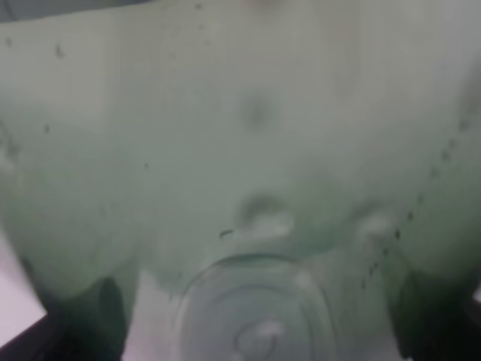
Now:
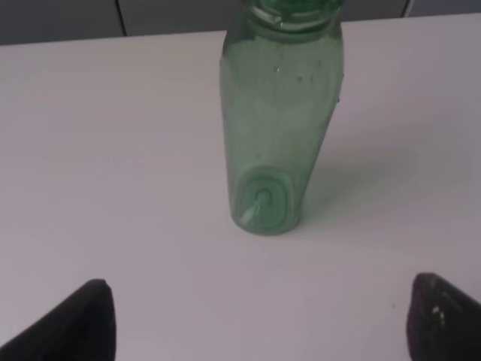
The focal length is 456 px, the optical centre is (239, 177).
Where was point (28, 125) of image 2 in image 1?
out of view
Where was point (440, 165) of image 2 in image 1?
out of view
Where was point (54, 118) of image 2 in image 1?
out of view
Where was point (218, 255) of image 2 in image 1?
out of view
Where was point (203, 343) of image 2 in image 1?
out of view
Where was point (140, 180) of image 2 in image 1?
out of view
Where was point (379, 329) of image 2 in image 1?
out of view
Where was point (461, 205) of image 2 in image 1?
out of view
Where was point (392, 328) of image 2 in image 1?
out of view
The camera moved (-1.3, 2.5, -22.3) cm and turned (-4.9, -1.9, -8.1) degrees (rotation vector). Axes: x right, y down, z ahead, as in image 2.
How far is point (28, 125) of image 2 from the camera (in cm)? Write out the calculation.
Same point in image 1: out of view, so can't triangulate
Estimated depth ≈ 41.3 cm
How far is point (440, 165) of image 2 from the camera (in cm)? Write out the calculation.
Same point in image 1: out of view, so can't triangulate
Estimated depth ≈ 40.5 cm
